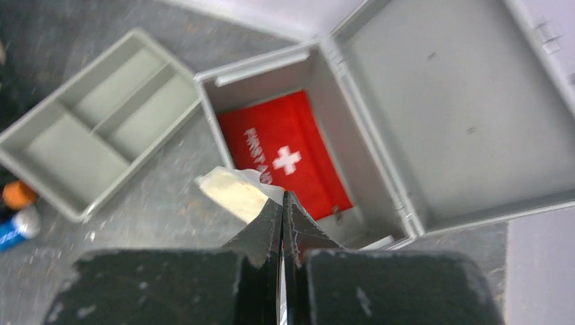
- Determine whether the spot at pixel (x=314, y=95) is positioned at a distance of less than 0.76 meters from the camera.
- yes
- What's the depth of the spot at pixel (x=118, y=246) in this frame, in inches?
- Depth: 14.9 inches.
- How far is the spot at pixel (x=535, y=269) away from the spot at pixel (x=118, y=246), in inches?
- Close to 23.5 inches.
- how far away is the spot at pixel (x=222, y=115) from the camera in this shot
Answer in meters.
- Around 0.419 meters.
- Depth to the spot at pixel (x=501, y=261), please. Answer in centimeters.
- Looks like 44.4 centimeters.
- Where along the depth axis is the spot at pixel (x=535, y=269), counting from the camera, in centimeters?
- Roughly 43.5 centimeters.
